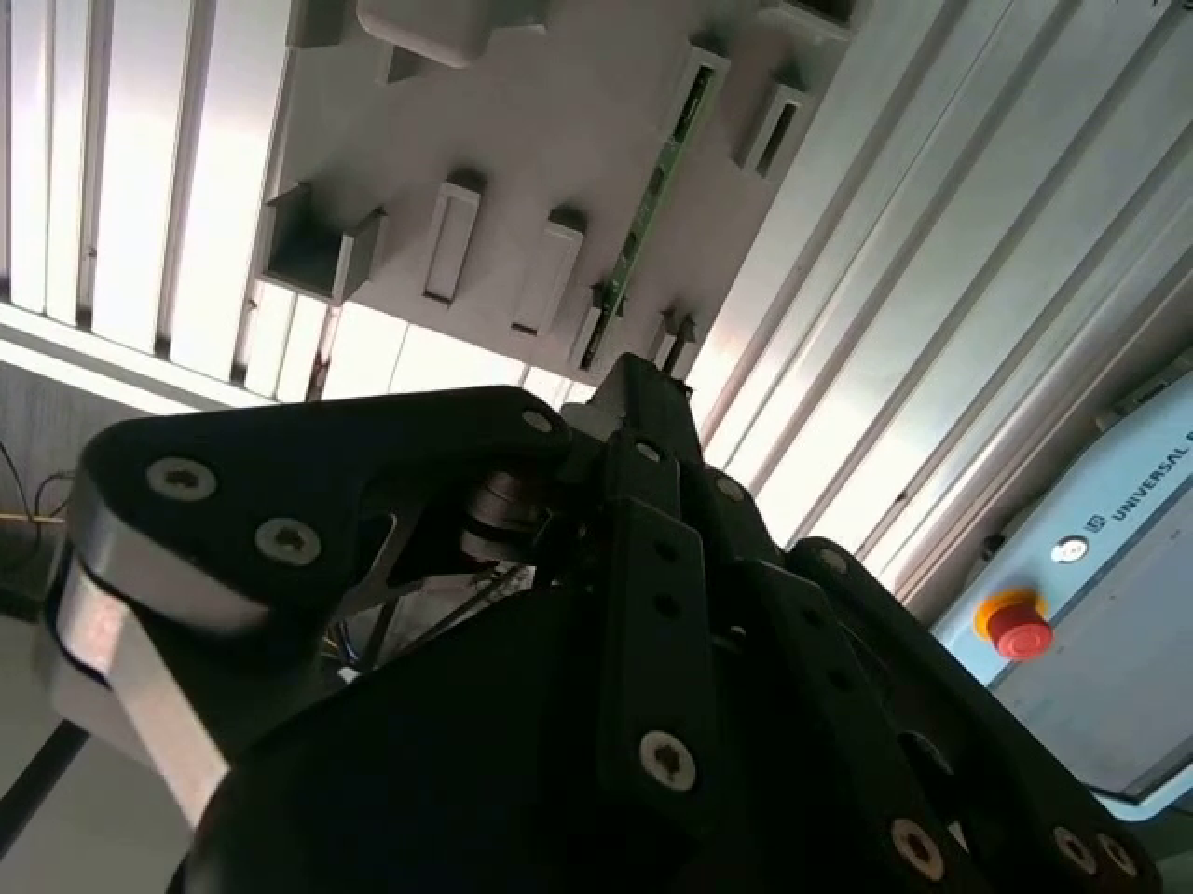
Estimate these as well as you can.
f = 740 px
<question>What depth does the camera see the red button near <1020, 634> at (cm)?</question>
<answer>37.7</answer>
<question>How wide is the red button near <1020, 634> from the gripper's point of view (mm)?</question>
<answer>27</answer>
